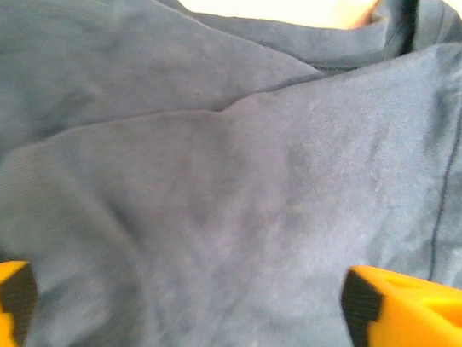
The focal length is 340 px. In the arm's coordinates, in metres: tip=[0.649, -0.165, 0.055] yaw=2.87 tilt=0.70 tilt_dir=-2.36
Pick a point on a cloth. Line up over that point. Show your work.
Cloth: at (189, 170)
Going straight down, the gripper lands at: (158, 265)
Offset right in the picture ≈ 0.011 m
Offset up in the picture ≈ 0.034 m
Picture right, in the arm's axes = (cos(yaw), sin(yaw)) = (cos(2.87), sin(2.87)) = (-0.963, 0.268)
Picture up, in the arm's axes = (-sin(yaw), cos(yaw)) = (-0.268, -0.963)
Move = offset right × picture right + offset up × picture up = 0.011 × (-0.963, 0.268) + 0.034 × (-0.268, -0.963) = (-0.020, -0.030) m
Goal = tip + move = (0.649, -0.165) + (-0.020, -0.030) = (0.629, -0.195) m
Length of the move = √((-0.020)² + (-0.030)²) = 0.036 m
Already lined up (within 0.02 m)? 0.036 ≥ 0.02, so no
